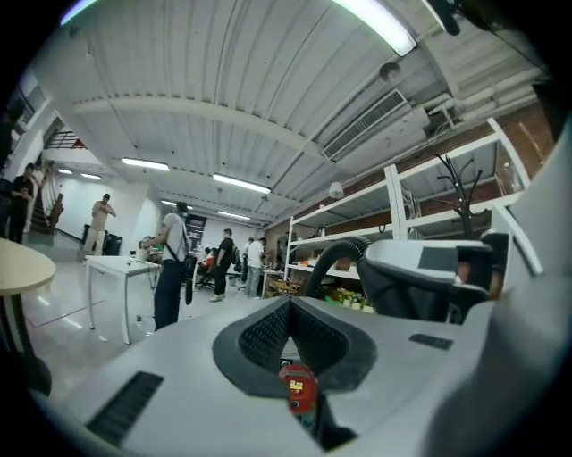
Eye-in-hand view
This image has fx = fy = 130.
closer one (pixel (361, 178), pixel (277, 195)) - Pixel (361, 178).
pixel (225, 161) distance from lens - 253cm.
pixel (242, 228) depth value - 595cm.
pixel (252, 166) depth estimate - 269cm.
range to pixel (264, 131) - 161cm.
